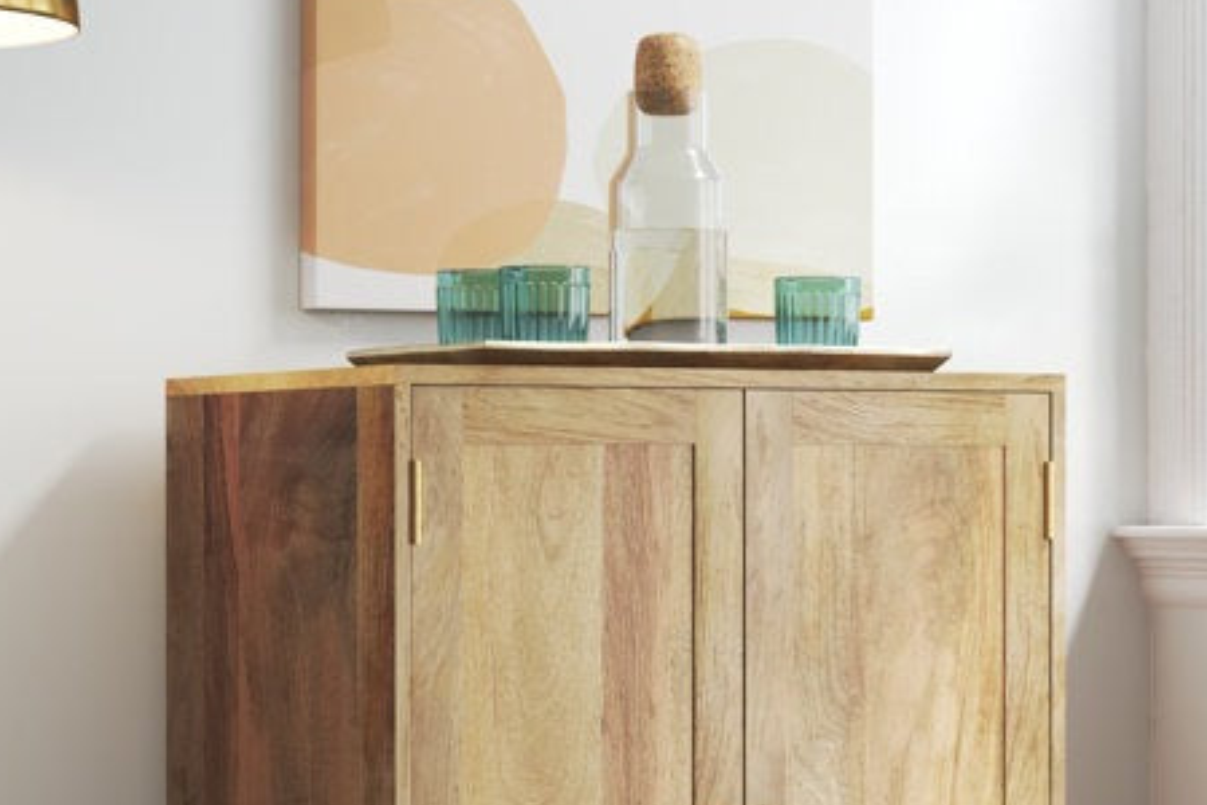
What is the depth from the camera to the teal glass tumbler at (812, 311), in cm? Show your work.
Edge pixels: (773, 311), (862, 311)
Actual size across the line of sight ~ 9.1 cm
Apparent size = 862 - 773 = 89 px
Focal length ~ 2980 px
Depth = focal length * actual size / apparent size = 2980 * 9.1 / 89 = 304.7 cm
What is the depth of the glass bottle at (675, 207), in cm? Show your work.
Edge pixels: (669, 33), (667, 343)
Actual size across the line of sight ~ 31.2 cm
Apparent size = sqrt((669 - 667)**2 + (343 - 33)**2) = 310 px
Depth = focal length * actual size / apparent size = 2980 * 31.2 / 310 = 299.9 cm
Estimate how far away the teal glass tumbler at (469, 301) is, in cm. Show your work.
Edge pixels: (469, 268), (469, 344)
Actual size across the line of sight ~ 7.4 cm
Apparent size = 344 - 268 = 76 px
Depth = focal length * actual size / apparent size = 2980 * 7.4 / 76 = 290.2 cm
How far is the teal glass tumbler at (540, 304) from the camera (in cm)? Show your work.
Edge pixels: (500, 304), (590, 304)
Actual size across the line of sight ~ 8.7 cm
Apparent size = 590 - 500 = 90 px
Depth = focal length * actual size / apparent size = 2980 * 8.7 / 90 = 288.1 cm
